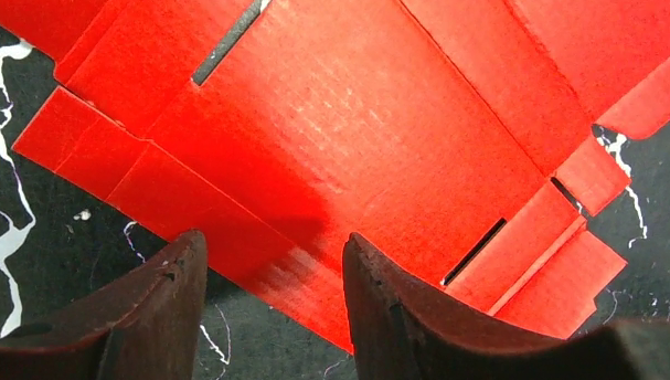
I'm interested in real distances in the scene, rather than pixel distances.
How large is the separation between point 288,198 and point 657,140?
16.2 cm

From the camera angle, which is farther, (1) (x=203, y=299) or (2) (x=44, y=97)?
(1) (x=203, y=299)

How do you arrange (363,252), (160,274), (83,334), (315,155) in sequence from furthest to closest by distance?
(315,155) → (363,252) → (160,274) → (83,334)

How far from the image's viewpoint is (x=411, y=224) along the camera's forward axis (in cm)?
17.4

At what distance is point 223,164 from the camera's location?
0.139 metres

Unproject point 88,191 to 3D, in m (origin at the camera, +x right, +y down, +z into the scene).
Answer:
(-0.070, 0.001, 0.128)

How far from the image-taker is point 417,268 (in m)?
0.183

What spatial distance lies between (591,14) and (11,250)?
7.69 inches

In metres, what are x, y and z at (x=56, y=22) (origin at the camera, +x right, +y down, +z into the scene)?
(-0.069, -0.041, 0.110)

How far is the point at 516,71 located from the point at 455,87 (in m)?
0.023

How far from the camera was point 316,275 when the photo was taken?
0.165 meters

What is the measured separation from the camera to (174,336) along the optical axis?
0.339ft

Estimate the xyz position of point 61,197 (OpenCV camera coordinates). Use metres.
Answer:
(-0.077, 0.002, 0.127)

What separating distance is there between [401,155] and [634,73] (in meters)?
0.091

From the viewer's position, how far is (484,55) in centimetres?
15.9

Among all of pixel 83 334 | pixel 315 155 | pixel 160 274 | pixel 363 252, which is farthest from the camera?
pixel 315 155

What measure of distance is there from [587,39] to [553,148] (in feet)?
0.129

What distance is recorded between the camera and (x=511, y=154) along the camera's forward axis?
0.590 ft

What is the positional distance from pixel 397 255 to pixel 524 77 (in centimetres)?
7.5

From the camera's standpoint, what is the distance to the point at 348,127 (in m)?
0.150

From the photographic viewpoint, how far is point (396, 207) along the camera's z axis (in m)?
0.168

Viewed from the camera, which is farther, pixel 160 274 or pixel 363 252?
pixel 363 252

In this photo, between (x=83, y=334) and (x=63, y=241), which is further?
(x=63, y=241)
